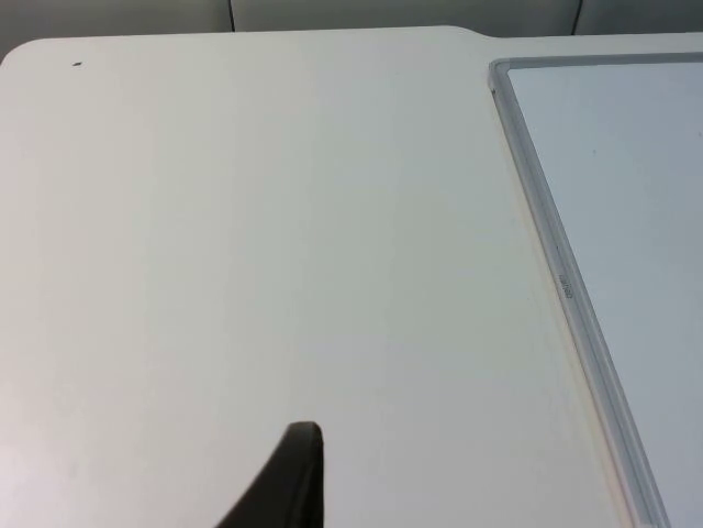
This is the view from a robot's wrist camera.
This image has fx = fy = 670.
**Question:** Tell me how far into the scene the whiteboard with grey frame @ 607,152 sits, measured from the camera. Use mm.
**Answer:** 590 millimetres.

